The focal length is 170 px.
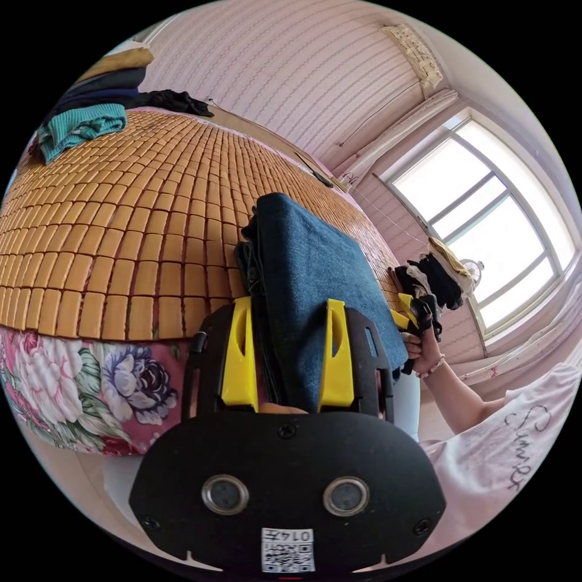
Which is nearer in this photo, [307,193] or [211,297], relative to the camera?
[211,297]

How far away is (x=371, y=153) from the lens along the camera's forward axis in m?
1.51

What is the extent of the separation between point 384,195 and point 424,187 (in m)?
0.52

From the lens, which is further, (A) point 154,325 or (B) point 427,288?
(B) point 427,288

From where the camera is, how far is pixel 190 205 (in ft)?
0.68

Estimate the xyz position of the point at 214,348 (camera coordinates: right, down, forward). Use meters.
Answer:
(-0.039, 0.026, 0.079)

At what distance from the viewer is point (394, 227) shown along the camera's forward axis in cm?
162.3

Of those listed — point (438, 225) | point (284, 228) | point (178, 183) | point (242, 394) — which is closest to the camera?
point (242, 394)

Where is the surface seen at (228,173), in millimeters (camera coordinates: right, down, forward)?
(-158, -306, 339)

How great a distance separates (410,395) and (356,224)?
32.21 inches

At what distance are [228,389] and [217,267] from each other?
0.530 feet

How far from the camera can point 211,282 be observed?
17.6 centimetres

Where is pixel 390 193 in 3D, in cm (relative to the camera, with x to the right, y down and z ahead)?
(117.3, -124.9, 163.3)

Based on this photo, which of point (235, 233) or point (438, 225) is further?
point (438, 225)

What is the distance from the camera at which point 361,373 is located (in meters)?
0.07

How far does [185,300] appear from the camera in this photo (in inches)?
5.85

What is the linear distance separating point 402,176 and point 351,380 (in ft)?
8.33

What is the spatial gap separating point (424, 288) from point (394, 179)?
6.269ft

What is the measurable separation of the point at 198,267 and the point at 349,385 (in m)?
0.18

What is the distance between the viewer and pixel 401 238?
1.58m

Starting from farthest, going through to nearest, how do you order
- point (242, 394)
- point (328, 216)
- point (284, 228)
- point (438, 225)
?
1. point (438, 225)
2. point (328, 216)
3. point (284, 228)
4. point (242, 394)

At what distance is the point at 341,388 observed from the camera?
0.212 feet

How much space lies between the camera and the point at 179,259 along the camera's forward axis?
163mm
